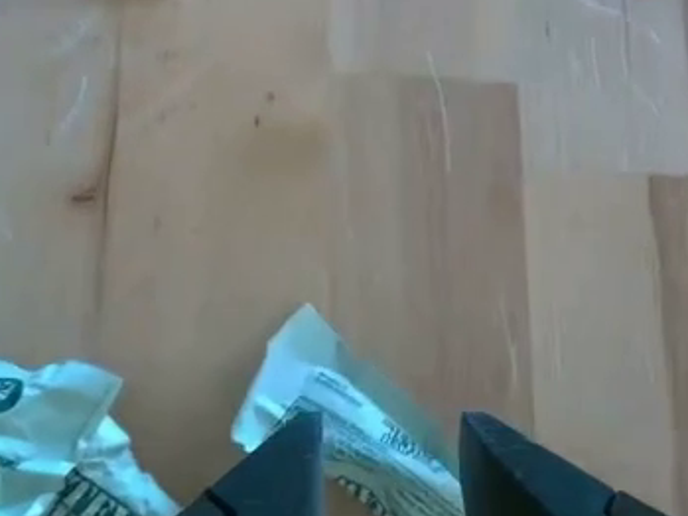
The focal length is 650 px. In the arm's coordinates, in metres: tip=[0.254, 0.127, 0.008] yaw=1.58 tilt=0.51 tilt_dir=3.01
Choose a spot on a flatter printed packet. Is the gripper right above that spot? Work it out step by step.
Flatter printed packet: pixel (391, 461)
Where the gripper would land: (397, 444)
Error right in the picture ~ -0.001 m
Error up in the picture ~ -0.003 m
Picture right, in the arm's axes = (cos(yaw), sin(yaw)) = (cos(1.58), sin(1.58)) = (-0.009, 1.000)
Picture up, in the arm's axes = (-sin(yaw), cos(yaw)) = (-1.000, -0.009)
Move = error right * picture right + error up * picture up = -0.001 * (-0.009, 1.000) + (-0.003) * (-1.000, -0.009) = (0.003, -0.001) m
Goal = tip + move = (0.254, 0.127) + (0.003, -0.001) = (0.257, 0.126) m
Length of the move = sqrt(0.003**2 + (-0.001)**2) = 0.003 m
Lined up (within 0.02 m)? 0.003 < 0.02, so yes
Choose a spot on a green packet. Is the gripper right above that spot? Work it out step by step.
Green packet: pixel (40, 446)
Where the gripper would land: (397, 444)
Error right in the picture ~ -0.063 m
Error up in the picture ~ 0.001 m
Picture right, in the arm's axes = (cos(yaw), sin(yaw)) = (cos(1.58), sin(1.58)) = (-0.009, 1.000)
Picture up, in the arm's axes = (-sin(yaw), cos(yaw)) = (-1.000, -0.009)
Move = error right * picture right + error up * picture up = -0.063 * (-0.009, 1.000) + 0.001 * (-1.000, -0.009) = (0.000, -0.063) m
Goal = tip + move = (0.254, 0.127) + (0.000, -0.063) = (0.254, 0.064) m
Length of the move = sqrt(0.000**2 + (-0.063)**2) = 0.063 m
Lined up (within 0.02 m)? 0.063 >= 0.02, so no
